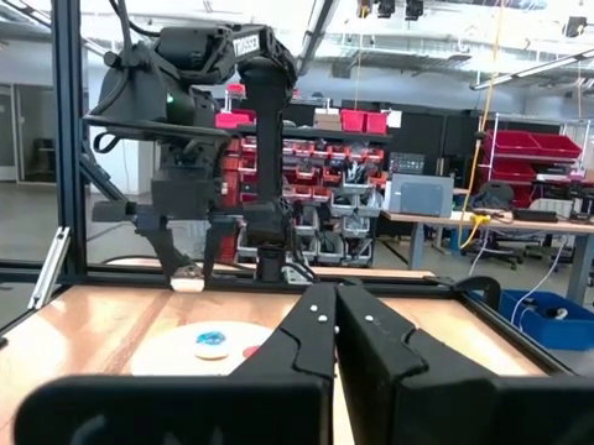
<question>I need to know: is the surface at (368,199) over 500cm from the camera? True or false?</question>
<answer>False.</answer>
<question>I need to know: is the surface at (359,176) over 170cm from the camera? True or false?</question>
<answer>True.</answer>
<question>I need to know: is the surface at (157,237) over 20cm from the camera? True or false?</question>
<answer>True.</answer>
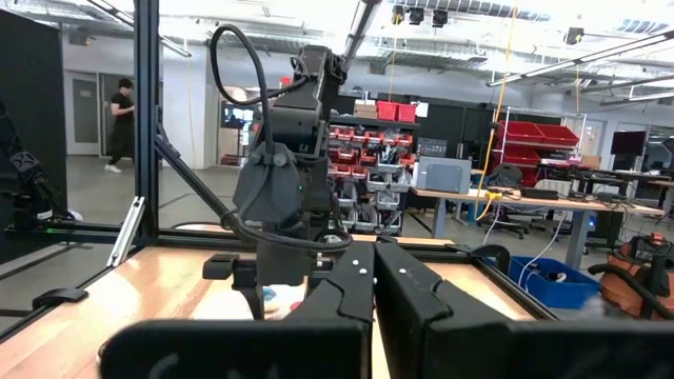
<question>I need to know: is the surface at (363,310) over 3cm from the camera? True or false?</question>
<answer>True.</answer>
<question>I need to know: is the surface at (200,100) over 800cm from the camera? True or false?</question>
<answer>False.</answer>
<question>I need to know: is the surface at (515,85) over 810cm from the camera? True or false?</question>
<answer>False.</answer>
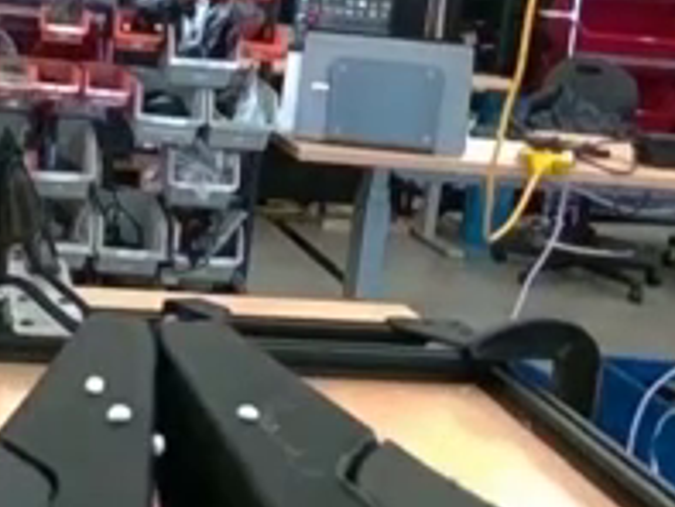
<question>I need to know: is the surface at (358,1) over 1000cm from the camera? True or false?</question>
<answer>False.</answer>
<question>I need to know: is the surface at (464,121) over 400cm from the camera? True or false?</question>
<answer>False.</answer>
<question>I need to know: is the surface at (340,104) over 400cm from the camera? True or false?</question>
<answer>False.</answer>
